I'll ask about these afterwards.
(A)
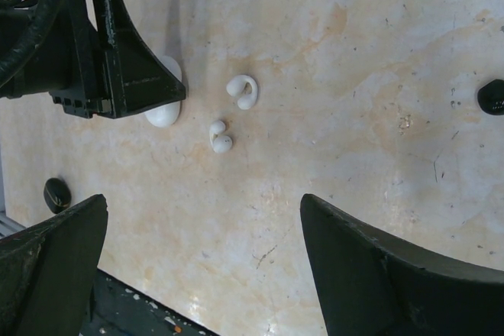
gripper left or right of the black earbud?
Left.
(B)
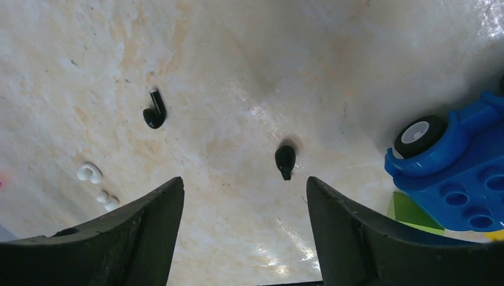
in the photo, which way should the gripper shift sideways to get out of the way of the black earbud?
Right.
